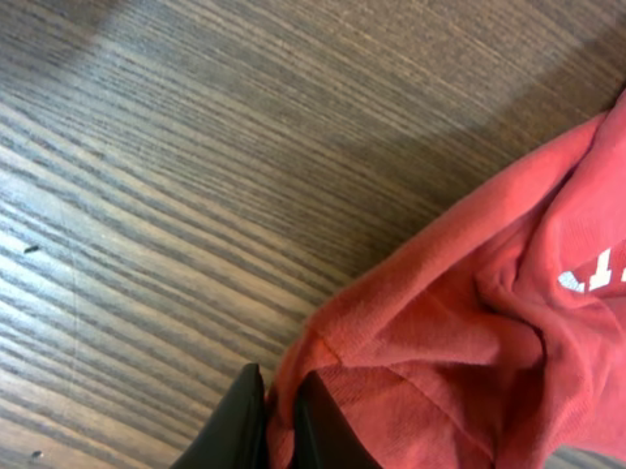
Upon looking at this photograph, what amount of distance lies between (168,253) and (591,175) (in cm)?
13.9

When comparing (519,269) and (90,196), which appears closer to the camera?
(90,196)

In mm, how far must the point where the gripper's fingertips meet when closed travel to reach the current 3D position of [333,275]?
58

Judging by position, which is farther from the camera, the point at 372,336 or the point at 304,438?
the point at 372,336

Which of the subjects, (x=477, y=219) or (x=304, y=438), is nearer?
(x=304, y=438)

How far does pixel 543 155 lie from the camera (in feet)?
0.463

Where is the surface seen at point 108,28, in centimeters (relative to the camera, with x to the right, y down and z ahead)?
(-5.8, -5.9, 11.5)

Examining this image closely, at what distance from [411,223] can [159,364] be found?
0.330 feet

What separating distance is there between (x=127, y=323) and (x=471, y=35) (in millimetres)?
145

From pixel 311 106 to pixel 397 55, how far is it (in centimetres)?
3.0

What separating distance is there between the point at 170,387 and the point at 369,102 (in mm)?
120

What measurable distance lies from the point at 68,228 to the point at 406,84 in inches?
4.54

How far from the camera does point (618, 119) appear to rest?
14.1 cm

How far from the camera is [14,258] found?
0.127m

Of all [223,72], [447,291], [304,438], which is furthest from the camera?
[447,291]

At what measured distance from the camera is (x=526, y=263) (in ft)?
0.479

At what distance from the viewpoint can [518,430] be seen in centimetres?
15.6

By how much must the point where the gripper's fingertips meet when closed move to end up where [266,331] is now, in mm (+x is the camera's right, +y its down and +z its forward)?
(-9, 0, 54)

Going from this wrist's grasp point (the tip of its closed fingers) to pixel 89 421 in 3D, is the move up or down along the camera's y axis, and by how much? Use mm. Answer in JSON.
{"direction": "down", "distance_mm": 34}

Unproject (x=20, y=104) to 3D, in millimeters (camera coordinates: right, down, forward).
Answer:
(-85, -38, 116)

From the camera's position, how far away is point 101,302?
0.136 m

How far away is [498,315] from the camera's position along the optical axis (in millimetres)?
149

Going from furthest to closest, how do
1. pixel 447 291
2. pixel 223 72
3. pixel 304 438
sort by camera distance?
pixel 447 291 > pixel 223 72 > pixel 304 438

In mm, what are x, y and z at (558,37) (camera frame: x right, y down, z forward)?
(77, -62, 138)

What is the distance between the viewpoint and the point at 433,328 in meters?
0.143

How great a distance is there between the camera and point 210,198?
0.437 ft

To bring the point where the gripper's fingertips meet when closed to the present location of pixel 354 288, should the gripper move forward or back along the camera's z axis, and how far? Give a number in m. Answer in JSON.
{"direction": "forward", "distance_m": 0.043}
